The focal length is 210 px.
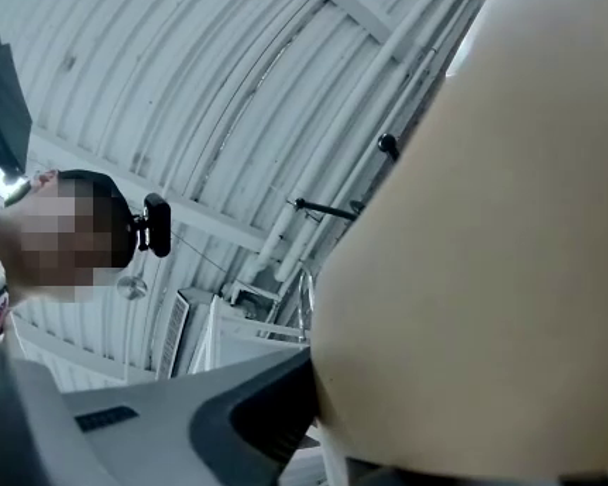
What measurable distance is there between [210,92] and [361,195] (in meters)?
1.303

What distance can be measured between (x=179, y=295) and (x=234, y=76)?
5.396 feet

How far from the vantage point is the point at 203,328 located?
162.7 centimetres

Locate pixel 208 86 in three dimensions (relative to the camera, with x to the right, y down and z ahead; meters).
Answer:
(-0.696, -1.080, 1.260)

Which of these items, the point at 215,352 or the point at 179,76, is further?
the point at 179,76

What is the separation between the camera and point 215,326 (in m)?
0.693

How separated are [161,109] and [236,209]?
921mm

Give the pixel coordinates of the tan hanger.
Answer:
(559, 243)

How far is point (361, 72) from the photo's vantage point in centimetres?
143.8

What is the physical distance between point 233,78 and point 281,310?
1.812m

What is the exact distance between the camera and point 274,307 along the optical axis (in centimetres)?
158.1

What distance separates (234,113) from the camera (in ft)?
4.585

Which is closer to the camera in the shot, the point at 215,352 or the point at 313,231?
the point at 215,352

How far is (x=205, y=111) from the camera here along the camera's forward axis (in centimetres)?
114.2

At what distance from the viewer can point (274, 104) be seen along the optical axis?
1.430 metres

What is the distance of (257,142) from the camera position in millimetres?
1517

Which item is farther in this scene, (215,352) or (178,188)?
(178,188)

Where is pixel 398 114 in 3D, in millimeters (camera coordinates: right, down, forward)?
(633, -904, 1262)
